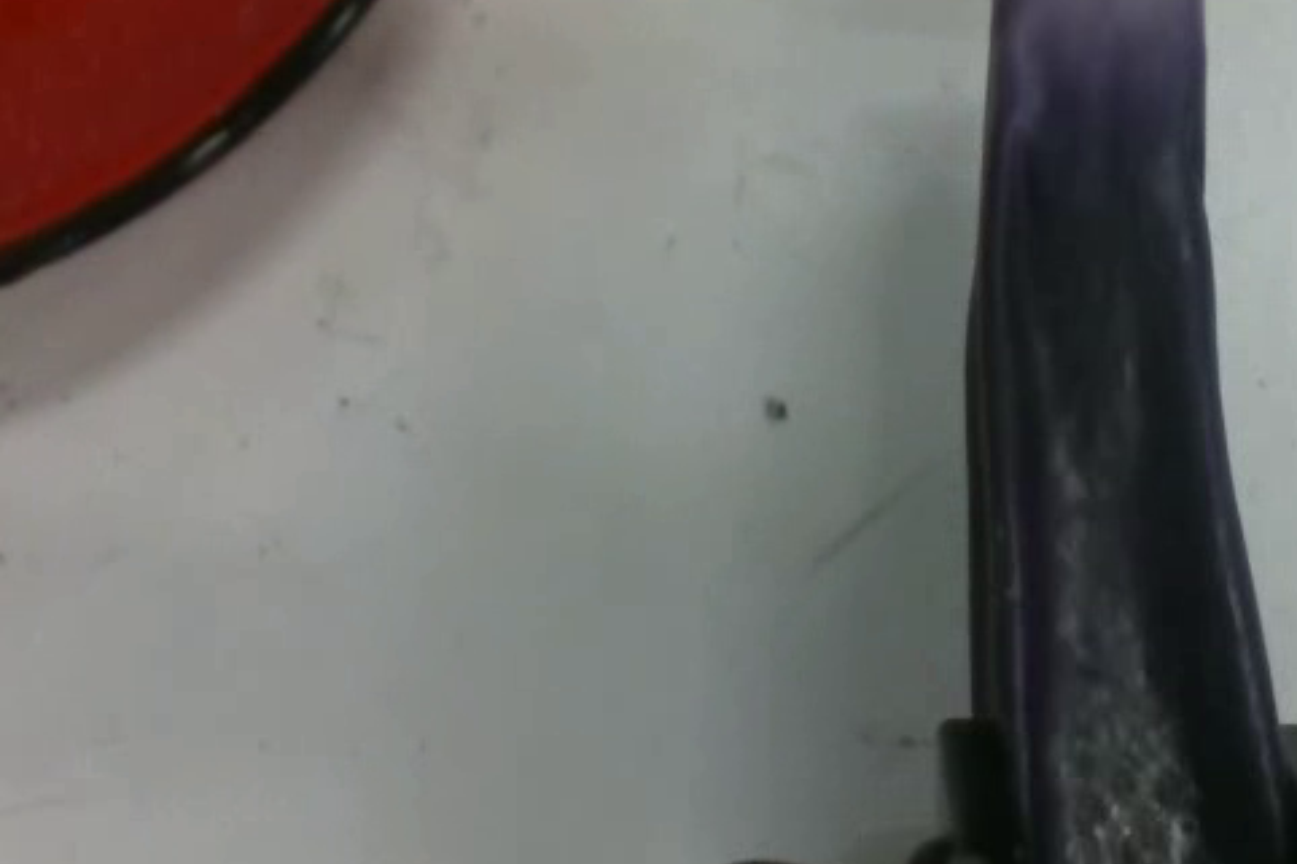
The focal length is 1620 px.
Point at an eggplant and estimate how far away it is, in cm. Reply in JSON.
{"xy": [1104, 464], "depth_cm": 18.2}
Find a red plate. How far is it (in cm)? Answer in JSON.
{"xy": [162, 63], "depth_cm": 28.9}
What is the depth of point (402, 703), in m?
0.275
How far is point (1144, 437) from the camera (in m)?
0.183
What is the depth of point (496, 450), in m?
0.282
